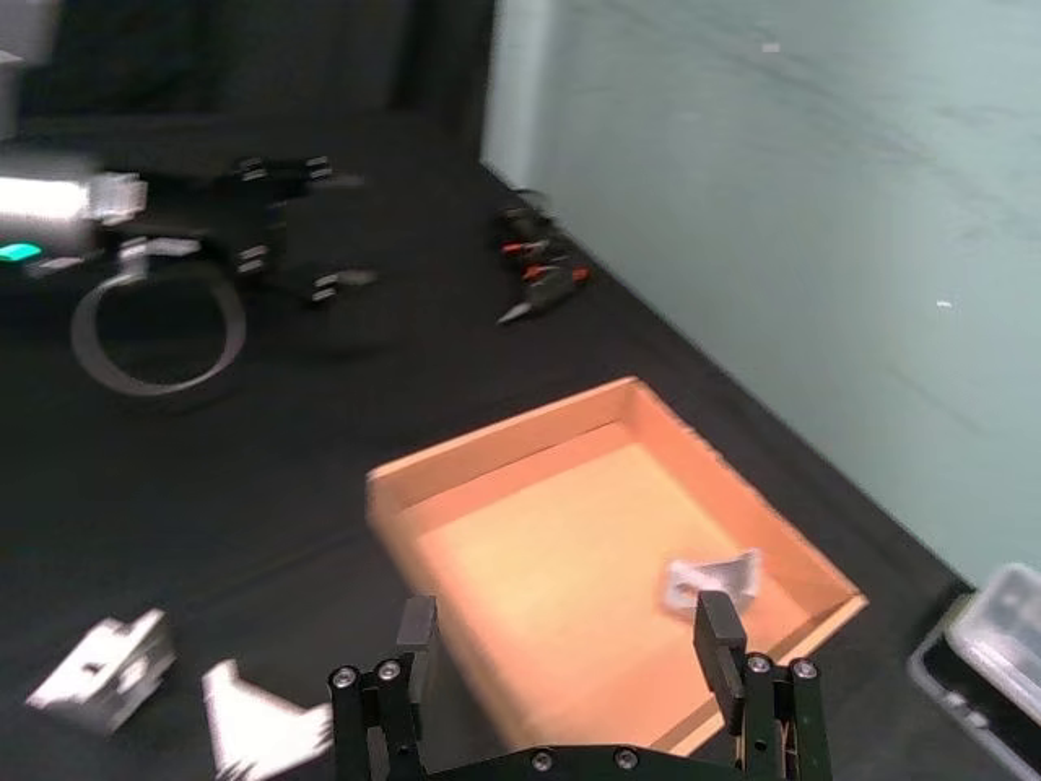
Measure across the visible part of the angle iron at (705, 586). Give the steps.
True size ≈ 5.6 cm
Endpoints: (662, 591), (758, 580)
Size in pixels = √((758 - 662)² + (591 - 580)²) = 97 px
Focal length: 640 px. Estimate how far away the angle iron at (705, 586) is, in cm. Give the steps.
Depth = focal length · true size / size in pixels = 640 · 5.6 / 97 = 36.9 cm
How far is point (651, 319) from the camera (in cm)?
58.5
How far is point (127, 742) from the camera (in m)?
0.27
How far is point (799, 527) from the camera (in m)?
0.44
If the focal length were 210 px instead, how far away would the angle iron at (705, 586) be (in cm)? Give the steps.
Depth = focal length · true size / size in pixels = 210 · 5.6 / 97 = 12.1 cm
